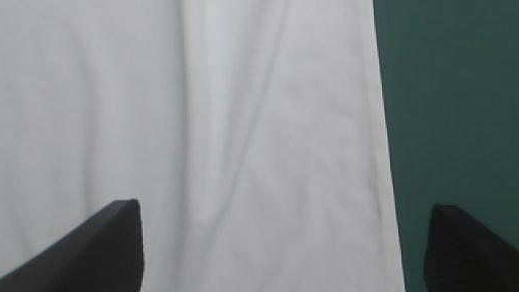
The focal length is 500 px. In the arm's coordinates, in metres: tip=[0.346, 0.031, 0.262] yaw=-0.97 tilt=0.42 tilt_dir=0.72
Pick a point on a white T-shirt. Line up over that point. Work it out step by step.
White T-shirt: at (166, 43)
Going straight down, the gripper lands at: (295, 176)
Offset right in the picture ≈ -0.083 m
Offset up in the picture ≈ 0.081 m
Picture right, in the arm's axes = (cos(yaw), sin(yaw)) = (cos(-0.97), sin(-0.97)) = (0.565, -0.825)
Picture up, in the arm's axes = (-sin(yaw), cos(yaw)) = (0.825, 0.565)
Move = offset right × picture right + offset up × picture up = -0.083 × (0.565, -0.825) + 0.081 × (0.825, 0.565) = (0.020, 0.114) m
Target = tip + move = (0.346, 0.031) + (0.020, 0.114) = (0.366, 0.145) m
Distance to move = √(0.020² + 0.114²) = 0.116 m
Lined up to begin with (within 0.02 m)? 0.116 ≥ 0.02, so no
